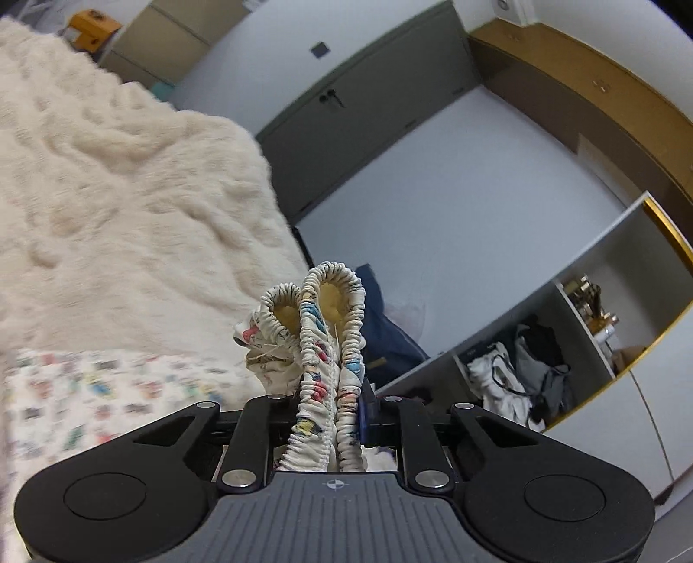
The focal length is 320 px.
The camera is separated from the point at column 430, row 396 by 175 centimetres.
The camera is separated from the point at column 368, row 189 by 239 centimetres.
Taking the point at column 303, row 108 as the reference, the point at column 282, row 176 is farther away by 40 centimetres.
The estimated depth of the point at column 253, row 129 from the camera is 182 centimetres.
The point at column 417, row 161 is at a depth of 222 centimetres.
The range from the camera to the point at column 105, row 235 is 34 centimetres.
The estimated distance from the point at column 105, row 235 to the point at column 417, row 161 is 231 centimetres.
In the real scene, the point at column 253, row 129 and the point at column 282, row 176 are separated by 46 centimetres, point to point.
